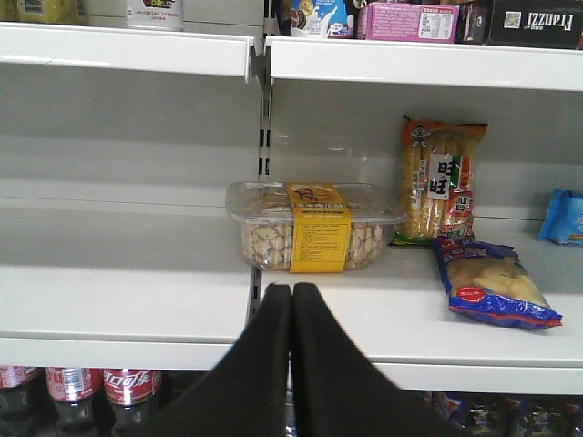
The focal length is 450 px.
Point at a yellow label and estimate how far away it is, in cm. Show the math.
Location: (322, 218)
Opposite edges: (294, 227), (350, 227)
Size in the image = 350 - 294 = 56 px
Real size: about 7.0 cm
Depth = focal length * real size / size in the image = 450 * 7.0 / 56 = 56.2 cm
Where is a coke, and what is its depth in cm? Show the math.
Location: (132, 389)
Opposite edges: (109, 402), (158, 402)
Size in the image = 158 - 109 = 49 px
Real size: about 6.8 cm
Depth = focal length * real size / size in the image = 450 * 6.8 / 49 = 62.4 cm
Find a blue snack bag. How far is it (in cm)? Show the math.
Location: (563, 222)
Opposite edges: (560, 244), (565, 190)
Size in the image = sqrt((565 - 560)^2 + (244 - 190)^2) = 54 px
Real size: about 9.0 cm
Depth = focal length * real size / size in the image = 450 * 9.0 / 54 = 75.0 cm
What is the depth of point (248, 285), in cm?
57.5
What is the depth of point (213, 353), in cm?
46.4
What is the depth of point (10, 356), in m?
0.457
